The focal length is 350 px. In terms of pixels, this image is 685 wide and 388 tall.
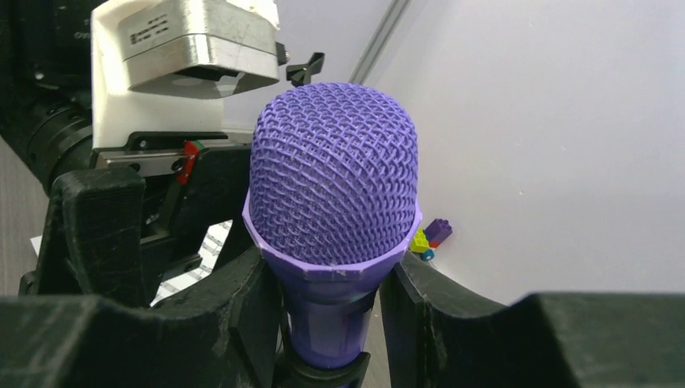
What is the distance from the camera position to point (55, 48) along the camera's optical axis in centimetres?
15.1

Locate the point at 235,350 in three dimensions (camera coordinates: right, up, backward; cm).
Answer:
(-2.3, -3.3, -7.7)

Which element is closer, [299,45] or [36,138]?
[36,138]

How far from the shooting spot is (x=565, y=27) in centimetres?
56.3

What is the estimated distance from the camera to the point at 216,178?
0.557ft

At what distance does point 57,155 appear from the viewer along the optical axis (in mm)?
163

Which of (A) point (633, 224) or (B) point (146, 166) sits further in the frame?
(A) point (633, 224)

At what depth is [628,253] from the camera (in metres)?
0.515

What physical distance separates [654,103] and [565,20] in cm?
18.9

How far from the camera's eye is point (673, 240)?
478 mm

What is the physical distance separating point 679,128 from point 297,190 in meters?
0.618

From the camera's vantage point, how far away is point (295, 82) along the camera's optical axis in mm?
598

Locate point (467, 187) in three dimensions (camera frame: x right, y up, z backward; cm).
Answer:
(26.1, 2.3, -70.6)

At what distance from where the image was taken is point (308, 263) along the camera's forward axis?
9.1 cm

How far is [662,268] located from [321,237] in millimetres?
617

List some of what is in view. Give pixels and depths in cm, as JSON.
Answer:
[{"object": "purple microphone", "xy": [333, 178], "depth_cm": 8.2}]

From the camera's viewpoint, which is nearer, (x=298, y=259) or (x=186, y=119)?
(x=298, y=259)

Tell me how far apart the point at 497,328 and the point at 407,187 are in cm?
5.2
